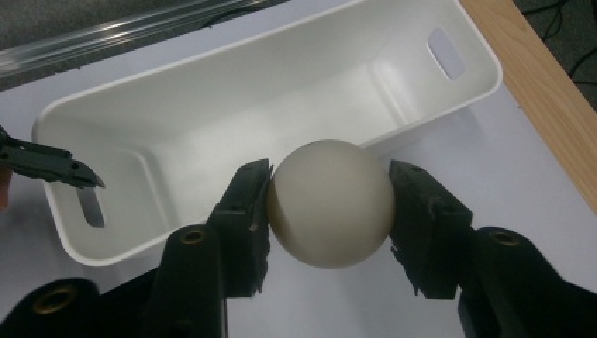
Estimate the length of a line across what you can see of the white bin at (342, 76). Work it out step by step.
Physical span ≈ 27.5 cm
Edges: (49, 197), (471, 23)
Span in pixels = √((471 − 49)² + (197 − 23)²) = 456 px
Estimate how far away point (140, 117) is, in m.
0.217
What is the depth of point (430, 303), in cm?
24.9
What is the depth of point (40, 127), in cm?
16.8
